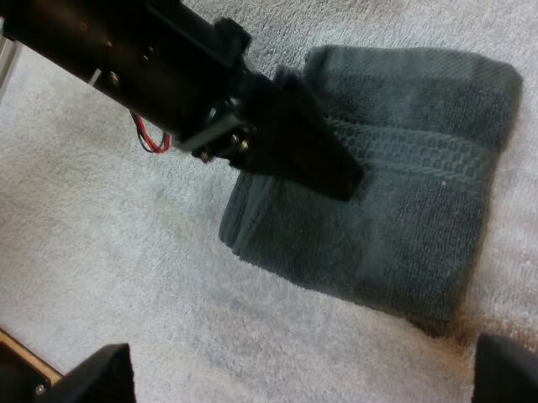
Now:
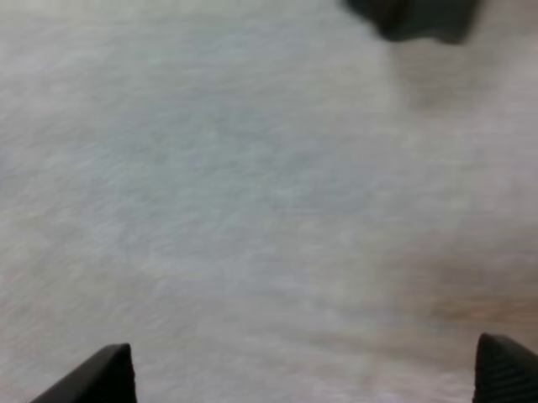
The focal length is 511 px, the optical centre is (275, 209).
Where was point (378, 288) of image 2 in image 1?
out of view
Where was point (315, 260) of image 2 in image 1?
out of view
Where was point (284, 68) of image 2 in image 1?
out of view
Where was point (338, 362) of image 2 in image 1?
out of view
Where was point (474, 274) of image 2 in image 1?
out of view
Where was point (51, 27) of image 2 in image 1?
out of view
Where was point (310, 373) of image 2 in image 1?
out of view
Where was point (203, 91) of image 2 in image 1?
out of view
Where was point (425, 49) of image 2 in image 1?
out of view
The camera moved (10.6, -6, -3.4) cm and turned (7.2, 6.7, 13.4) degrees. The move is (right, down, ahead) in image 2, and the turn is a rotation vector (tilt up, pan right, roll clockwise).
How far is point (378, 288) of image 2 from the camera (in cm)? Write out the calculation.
Match in image 1: out of view, so can't triangulate
Estimated depth ≈ 30.4 cm
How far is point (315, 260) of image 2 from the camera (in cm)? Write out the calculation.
Match in image 1: out of view, so can't triangulate
Estimated depth ≈ 32.1 cm
